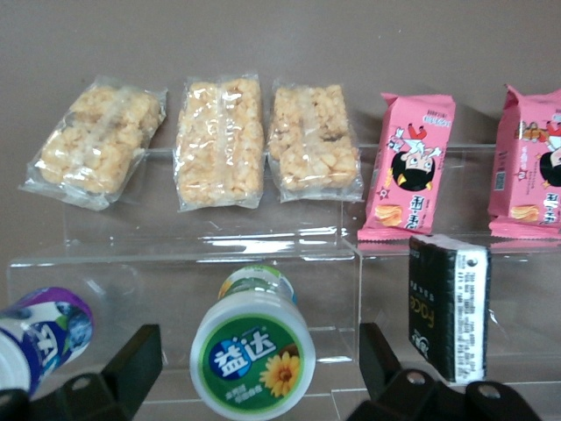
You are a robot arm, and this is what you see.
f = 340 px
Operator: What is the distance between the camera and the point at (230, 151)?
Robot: 10.5 inches.
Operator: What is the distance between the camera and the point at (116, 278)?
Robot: 12.0 inches.
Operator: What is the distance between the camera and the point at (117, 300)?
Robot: 12.0 inches.
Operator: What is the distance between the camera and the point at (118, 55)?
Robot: 11.9 inches.
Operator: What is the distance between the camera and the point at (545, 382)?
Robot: 12.9 inches.
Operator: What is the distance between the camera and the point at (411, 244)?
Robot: 8.6 inches.
